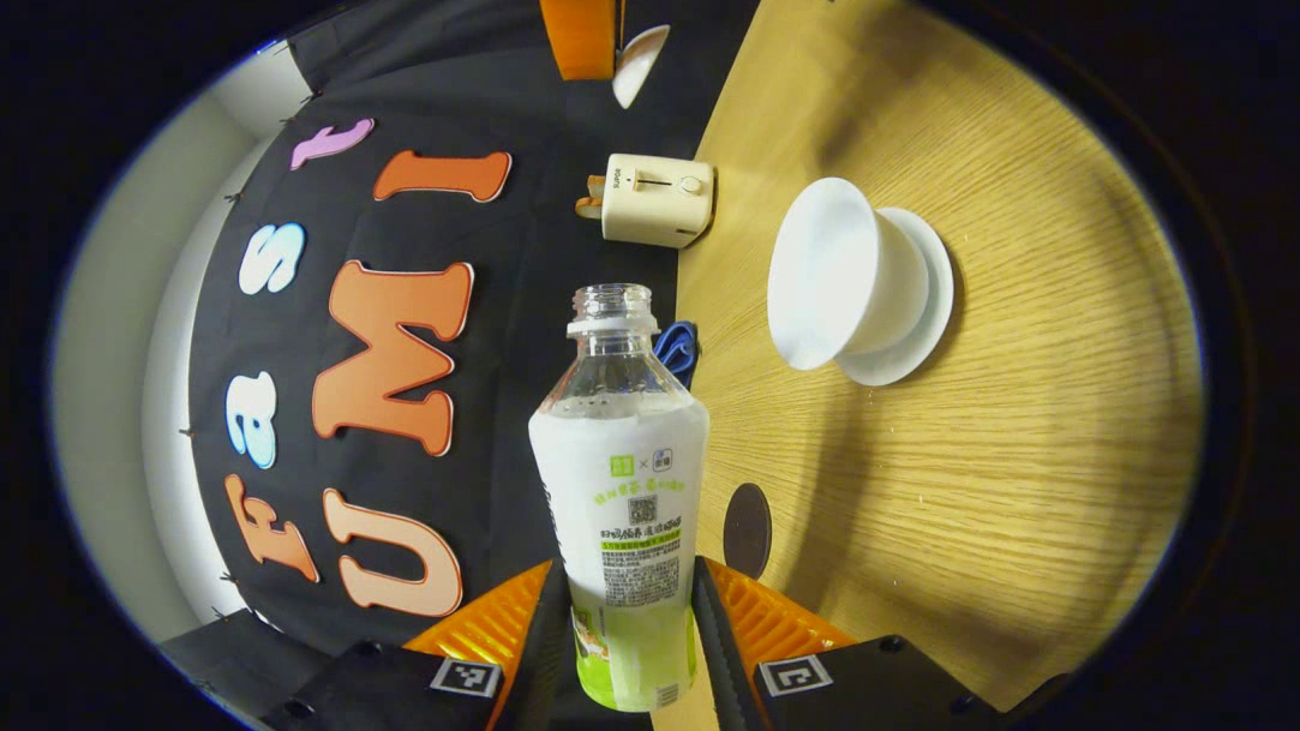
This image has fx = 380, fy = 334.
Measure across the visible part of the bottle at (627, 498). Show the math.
Actual span ≈ 4.3 cm
Opposite edges: (549, 498), (698, 498)
Span in the image = 698 - 549 = 149 px
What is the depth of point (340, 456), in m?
0.565
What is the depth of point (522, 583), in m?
0.114
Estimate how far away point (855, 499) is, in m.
0.151
